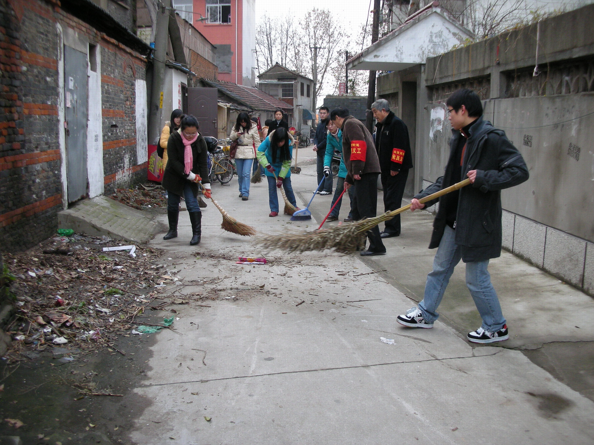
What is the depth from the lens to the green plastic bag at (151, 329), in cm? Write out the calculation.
Edges: (138, 326), (162, 327)
True size across the line of sight: about 19.7 cm
Size in pixels = sqrt((162 - 138)^2 + (327 - 326)^2) = 24 px
Focal length: about 500 px
Distance = focal length * true size / size in pixels = 500 * 19.7 / 24 = 410.4 cm
